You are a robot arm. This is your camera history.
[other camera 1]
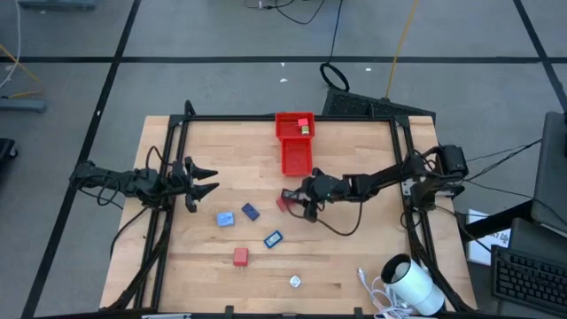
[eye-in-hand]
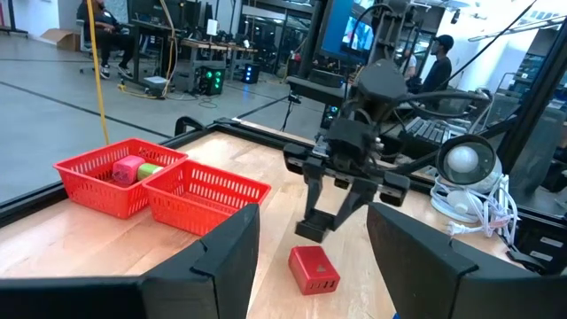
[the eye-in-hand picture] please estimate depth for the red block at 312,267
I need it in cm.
The camera sees the red block at 312,267 at a depth of 34.5 centimeters.
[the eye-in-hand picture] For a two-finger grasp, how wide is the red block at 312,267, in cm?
The real width of the red block at 312,267 is roughly 4.9 centimeters.
